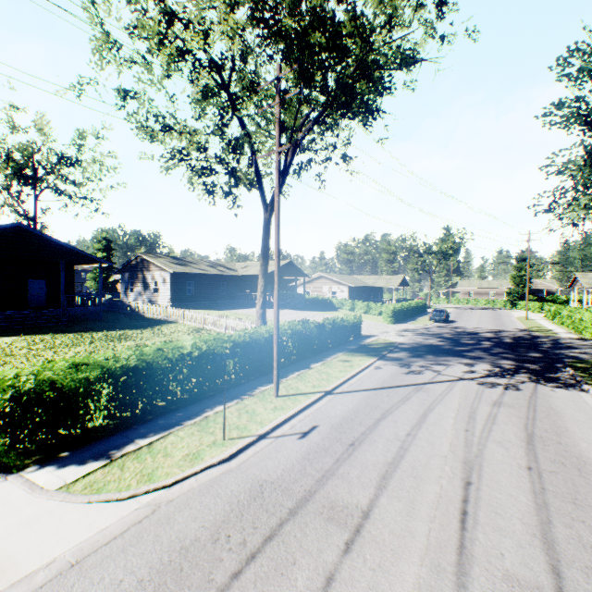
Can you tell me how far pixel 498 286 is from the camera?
254 feet

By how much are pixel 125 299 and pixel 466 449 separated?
3934cm

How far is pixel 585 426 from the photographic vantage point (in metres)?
9.02

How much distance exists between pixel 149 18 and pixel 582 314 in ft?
124

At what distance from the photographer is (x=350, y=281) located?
5162 cm

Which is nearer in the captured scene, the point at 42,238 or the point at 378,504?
the point at 378,504

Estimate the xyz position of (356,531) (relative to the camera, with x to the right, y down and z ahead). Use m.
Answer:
(1.03, 4.00, 5.04)

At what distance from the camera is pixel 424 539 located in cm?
488

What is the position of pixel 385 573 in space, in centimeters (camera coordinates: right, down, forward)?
(129, 403, 429)

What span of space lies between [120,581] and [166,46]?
17214 millimetres

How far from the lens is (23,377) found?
22.4 ft

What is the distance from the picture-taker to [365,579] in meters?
4.20

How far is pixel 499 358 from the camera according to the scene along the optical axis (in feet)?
58.2

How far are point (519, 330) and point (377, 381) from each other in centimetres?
2541

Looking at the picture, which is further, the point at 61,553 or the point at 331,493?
the point at 331,493

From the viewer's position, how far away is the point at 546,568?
14.5 feet

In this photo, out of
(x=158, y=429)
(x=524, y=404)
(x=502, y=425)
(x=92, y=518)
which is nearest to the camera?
(x=92, y=518)

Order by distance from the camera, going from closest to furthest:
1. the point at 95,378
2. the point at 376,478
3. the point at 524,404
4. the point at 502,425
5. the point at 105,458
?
the point at 376,478 < the point at 105,458 < the point at 95,378 < the point at 502,425 < the point at 524,404

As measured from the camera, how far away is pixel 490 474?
21.7 ft

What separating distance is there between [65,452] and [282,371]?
28.3 ft

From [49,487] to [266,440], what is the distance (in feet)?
15.2

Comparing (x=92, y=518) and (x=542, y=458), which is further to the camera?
(x=542, y=458)

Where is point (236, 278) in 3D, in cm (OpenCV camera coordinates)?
(-819, -235, 4062)
